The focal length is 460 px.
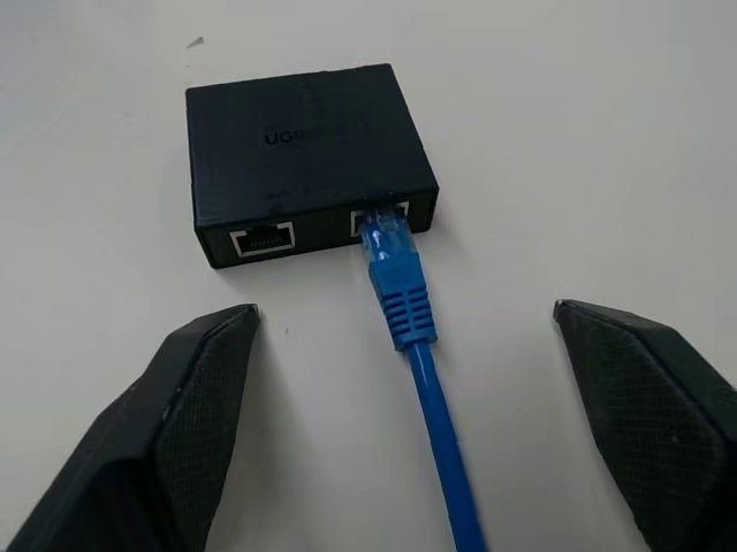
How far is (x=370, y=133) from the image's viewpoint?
4.40 inches

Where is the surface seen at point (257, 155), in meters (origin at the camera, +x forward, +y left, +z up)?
(0.106, 0.025, 0.028)

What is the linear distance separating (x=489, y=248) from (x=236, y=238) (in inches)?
2.50

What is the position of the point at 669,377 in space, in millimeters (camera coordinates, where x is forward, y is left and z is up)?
(64, -44, -15)

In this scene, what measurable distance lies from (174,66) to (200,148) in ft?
0.203

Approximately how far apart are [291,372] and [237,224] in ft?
0.113

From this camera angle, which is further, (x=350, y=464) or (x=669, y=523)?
(x=350, y=464)

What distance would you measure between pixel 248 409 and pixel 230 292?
0.096 feet

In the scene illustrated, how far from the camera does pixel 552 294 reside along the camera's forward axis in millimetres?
112

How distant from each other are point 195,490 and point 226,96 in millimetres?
92

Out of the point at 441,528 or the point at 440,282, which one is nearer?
the point at 441,528

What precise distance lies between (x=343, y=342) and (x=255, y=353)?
0.020 m

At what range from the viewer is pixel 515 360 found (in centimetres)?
10.3

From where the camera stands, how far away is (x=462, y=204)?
12.5cm

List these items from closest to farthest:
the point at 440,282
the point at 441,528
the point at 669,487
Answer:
the point at 669,487 < the point at 441,528 < the point at 440,282

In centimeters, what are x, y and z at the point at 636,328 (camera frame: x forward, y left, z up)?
(7.4, -4.5, -0.9)

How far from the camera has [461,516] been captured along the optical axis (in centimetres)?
8.4

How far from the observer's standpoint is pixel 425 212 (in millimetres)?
113

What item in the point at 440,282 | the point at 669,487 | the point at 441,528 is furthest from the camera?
the point at 440,282

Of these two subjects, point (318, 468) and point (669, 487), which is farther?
point (318, 468)

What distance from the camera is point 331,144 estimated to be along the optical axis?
0.109 m

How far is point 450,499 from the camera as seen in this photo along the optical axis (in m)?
0.086

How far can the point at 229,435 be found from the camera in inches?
3.40
